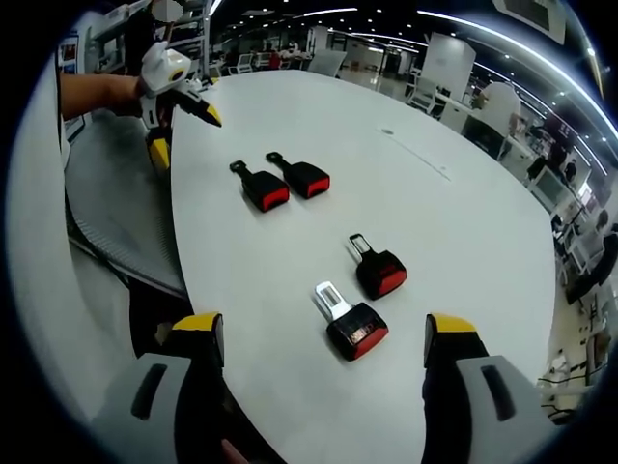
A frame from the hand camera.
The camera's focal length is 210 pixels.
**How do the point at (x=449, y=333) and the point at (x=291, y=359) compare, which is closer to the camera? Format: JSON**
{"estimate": "point at (x=449, y=333)"}

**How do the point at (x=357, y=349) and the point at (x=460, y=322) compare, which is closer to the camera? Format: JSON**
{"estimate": "point at (x=460, y=322)"}

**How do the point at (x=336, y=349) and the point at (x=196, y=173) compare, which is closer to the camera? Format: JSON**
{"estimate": "point at (x=336, y=349)"}

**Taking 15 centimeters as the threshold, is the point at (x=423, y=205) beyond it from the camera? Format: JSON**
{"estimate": true}

